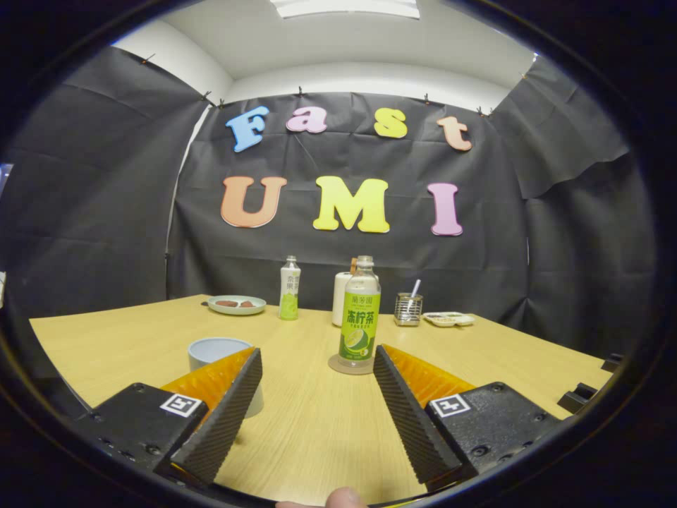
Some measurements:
How far does point (492, 257) lie from the point of view of this shot?
a) 3564 millimeters b) 423 millimeters c) 861 millimeters d) 1752 millimeters
Answer: c)
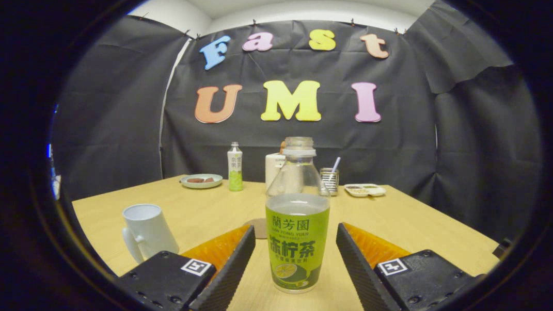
How far does the white tray at pixel (364, 190) lie from the point of view of this shot?
a) 950 millimeters b) 1670 millimeters c) 540 millimeters
Answer: c)
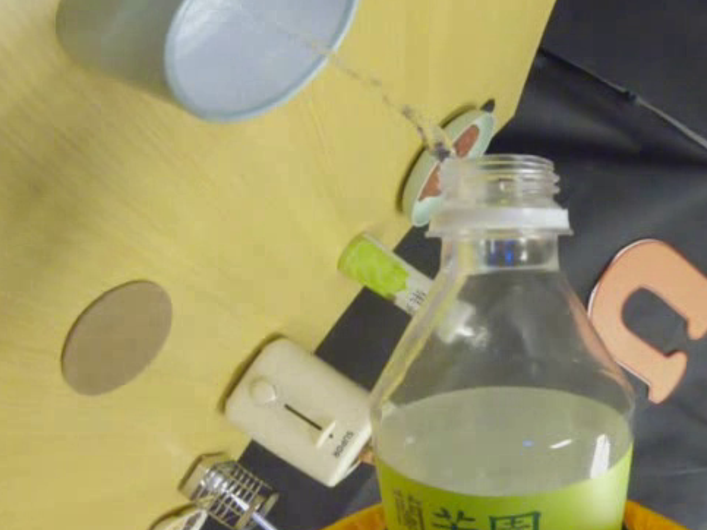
How far does the bottle at pixel (502, 464) lie from the point of view of this shot?
a) 475 millimeters b) 76 millimeters c) 258 millimeters d) 140 millimeters
Answer: b)
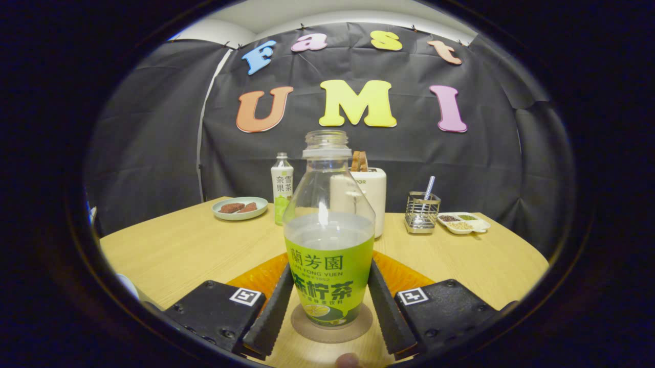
How far does the orange mat at pixel (261, 276) lie from the point of view of this shot?
a) 58 millimeters b) 149 millimeters c) 93 millimeters d) 36 millimeters
Answer: c)
